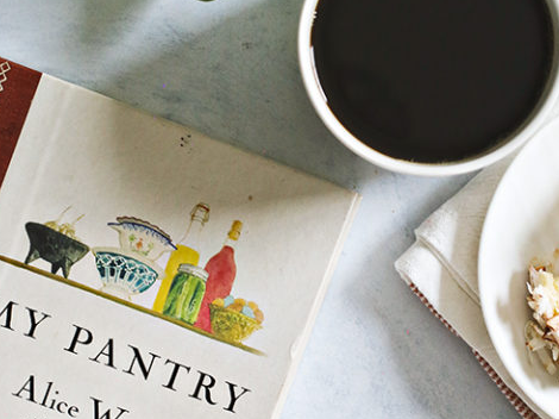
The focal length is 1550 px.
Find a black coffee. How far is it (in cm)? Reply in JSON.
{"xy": [433, 44], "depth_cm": 55.4}
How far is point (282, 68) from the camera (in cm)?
60.4
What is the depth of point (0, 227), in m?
0.605
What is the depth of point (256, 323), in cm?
60.2
